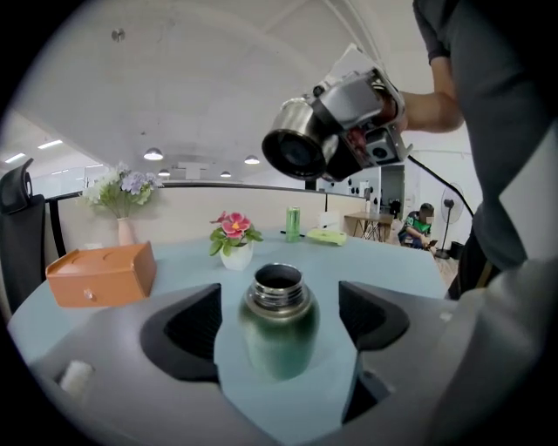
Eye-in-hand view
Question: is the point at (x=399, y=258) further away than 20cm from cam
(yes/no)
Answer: yes

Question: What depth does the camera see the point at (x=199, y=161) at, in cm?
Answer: 506.4cm

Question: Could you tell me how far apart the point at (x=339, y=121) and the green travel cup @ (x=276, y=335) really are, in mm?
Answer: 159mm

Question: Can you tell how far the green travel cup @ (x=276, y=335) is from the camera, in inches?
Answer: 2.9in

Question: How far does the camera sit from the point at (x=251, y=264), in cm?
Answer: 35.0cm

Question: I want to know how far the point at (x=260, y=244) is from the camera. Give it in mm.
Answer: 516mm

